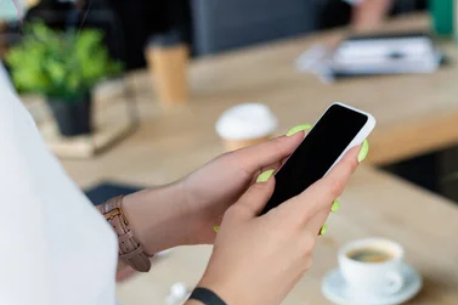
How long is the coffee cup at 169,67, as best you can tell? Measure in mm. I'd say 130 mm.
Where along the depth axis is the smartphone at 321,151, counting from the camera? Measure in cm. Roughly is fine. The depth is 110 cm.
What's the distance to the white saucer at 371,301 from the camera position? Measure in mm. 1368 mm.
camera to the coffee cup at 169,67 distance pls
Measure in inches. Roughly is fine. Somewhere near 82 in.
